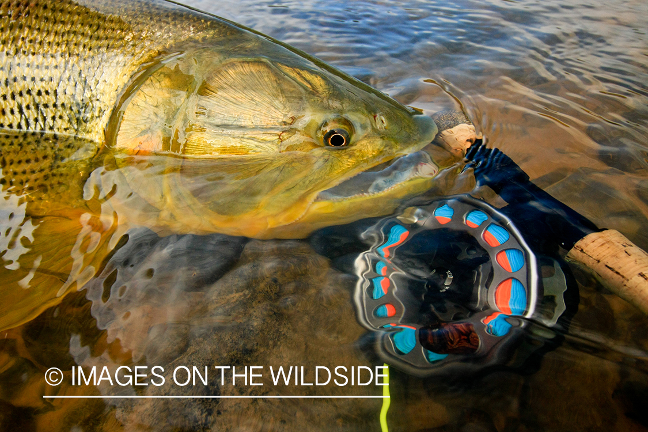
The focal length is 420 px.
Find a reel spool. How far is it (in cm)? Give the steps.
Location: (451, 286)
Endpoints: (356, 288), (564, 284)
Size in the image = √((564 - 356)² + (288 - 284)²) = 208 px
Physical size ≈ 11.0 cm
Depth = focal length · physical size / size in the image = 420 · 11.0 / 208 = 22.2 cm
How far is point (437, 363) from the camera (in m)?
0.201
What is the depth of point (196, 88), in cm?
26.6
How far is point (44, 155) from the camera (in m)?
0.300
